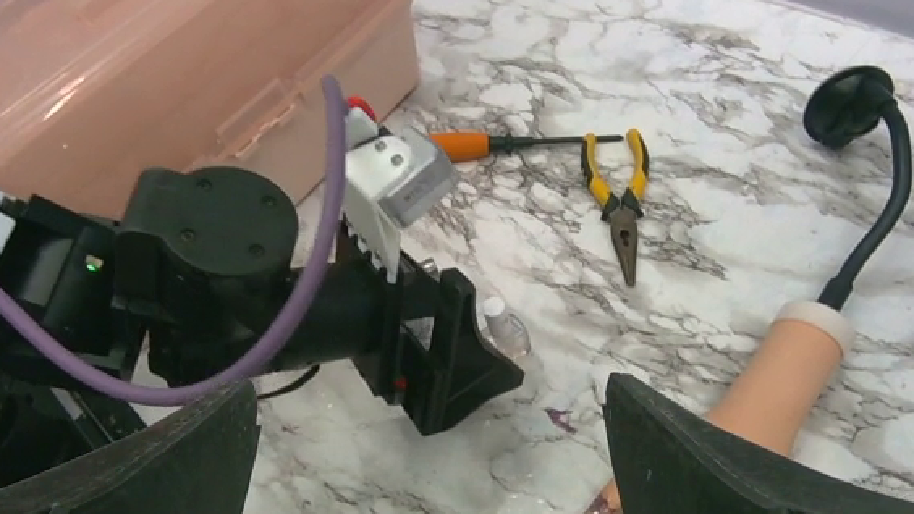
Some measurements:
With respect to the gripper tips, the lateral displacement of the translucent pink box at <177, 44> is 19.0 centimetres left.
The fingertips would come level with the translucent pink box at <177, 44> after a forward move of 35.4 centimetres.
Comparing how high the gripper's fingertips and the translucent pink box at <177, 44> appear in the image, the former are lower.
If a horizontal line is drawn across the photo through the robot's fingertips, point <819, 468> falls below it.
